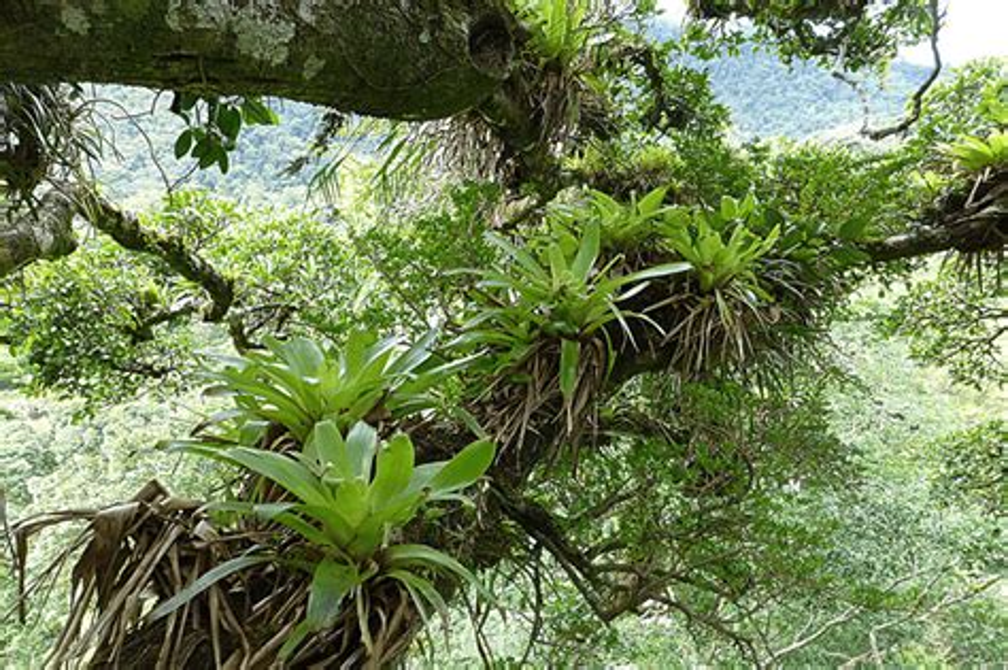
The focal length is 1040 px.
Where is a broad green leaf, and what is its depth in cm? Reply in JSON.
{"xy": [279, 473], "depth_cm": 163.6}
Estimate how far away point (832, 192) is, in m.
2.550
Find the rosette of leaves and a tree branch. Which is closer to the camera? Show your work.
Rosette of leaves: pixel (347, 528), depth: about 164.7 cm
Tree branch: pixel (164, 252), depth: about 340.9 cm
Compare the depths: 164.7 < 340.9
Closer to the camera: rosette of leaves
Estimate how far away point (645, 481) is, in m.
2.270
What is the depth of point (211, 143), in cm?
213.6
